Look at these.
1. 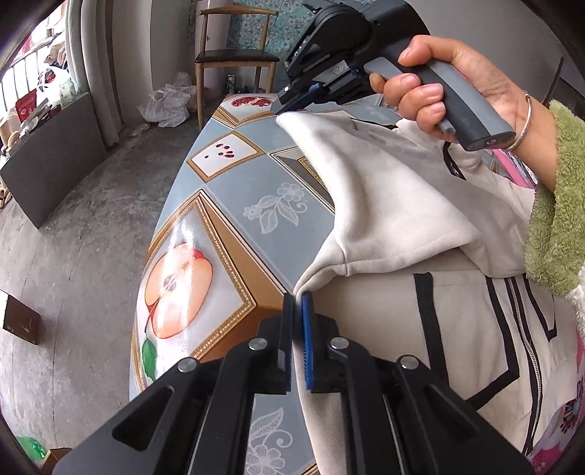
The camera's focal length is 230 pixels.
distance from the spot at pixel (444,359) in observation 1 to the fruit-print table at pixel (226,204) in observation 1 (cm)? 19.7 cm
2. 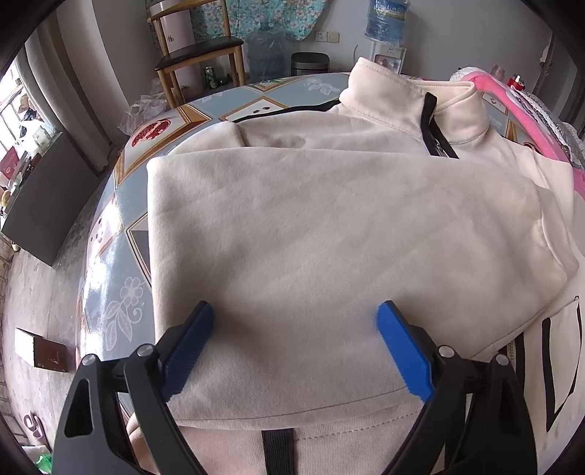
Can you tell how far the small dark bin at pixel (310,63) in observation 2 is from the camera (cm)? 98.1 cm
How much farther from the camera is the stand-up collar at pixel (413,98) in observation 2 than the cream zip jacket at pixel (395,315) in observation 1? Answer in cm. 3.8 cm
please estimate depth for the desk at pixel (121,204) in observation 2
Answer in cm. 16.7 cm
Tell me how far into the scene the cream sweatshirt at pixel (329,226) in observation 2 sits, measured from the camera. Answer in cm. 13.0 cm
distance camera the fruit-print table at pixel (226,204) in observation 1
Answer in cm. 17.0 cm
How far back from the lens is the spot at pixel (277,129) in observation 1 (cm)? 24.6 cm
